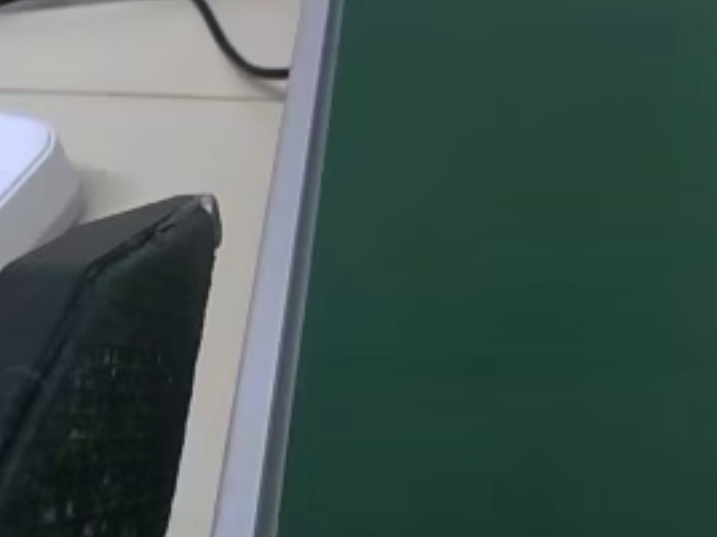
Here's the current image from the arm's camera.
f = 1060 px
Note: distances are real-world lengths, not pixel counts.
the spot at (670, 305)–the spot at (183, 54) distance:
23.6 cm
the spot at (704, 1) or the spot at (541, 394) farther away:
the spot at (704, 1)
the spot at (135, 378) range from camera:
8.3 cm
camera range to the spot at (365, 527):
14.4 cm
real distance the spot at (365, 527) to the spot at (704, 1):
13.0 cm
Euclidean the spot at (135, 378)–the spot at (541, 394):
8.3 cm
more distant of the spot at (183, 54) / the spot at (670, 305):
the spot at (183, 54)
